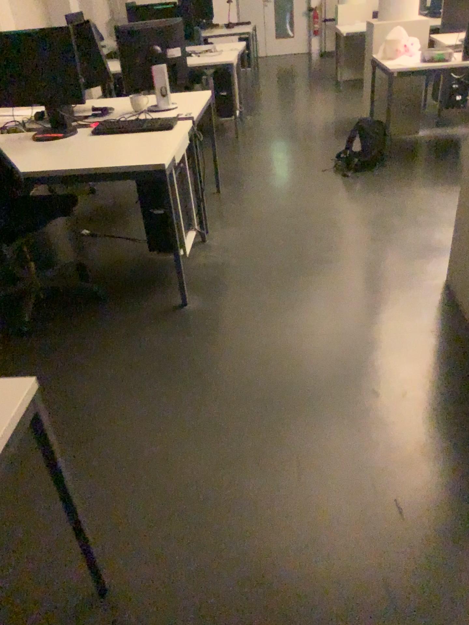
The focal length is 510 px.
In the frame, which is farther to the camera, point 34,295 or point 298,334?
point 34,295

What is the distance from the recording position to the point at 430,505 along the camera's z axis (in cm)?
153

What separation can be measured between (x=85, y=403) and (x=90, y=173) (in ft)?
3.36

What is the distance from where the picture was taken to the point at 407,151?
14.7 ft

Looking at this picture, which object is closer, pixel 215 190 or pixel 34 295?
pixel 34 295

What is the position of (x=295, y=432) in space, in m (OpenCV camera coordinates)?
(0.22, 0.45, 1.84)

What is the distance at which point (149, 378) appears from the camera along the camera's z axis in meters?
2.16

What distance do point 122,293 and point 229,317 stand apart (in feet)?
2.23

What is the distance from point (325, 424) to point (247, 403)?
312 millimetres

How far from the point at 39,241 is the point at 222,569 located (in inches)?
101

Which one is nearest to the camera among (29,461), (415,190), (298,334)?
(29,461)

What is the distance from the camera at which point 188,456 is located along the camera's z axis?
178 centimetres

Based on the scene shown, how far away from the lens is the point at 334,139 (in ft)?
16.4

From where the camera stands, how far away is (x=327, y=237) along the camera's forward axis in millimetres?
3170

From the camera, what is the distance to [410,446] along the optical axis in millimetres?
1729

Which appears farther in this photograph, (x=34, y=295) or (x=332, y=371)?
(x=34, y=295)

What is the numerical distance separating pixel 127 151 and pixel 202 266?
0.80 meters

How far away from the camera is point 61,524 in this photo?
1.60 metres

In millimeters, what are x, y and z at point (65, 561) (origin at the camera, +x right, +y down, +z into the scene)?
(-482, 737, 1480)

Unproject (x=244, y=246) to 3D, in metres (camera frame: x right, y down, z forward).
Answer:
(0.07, -0.36, 3.16)

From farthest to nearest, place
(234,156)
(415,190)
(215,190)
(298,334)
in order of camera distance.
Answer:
(234,156), (215,190), (415,190), (298,334)

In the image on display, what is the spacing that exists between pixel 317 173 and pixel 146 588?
346 centimetres

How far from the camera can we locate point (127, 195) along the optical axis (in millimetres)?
4109
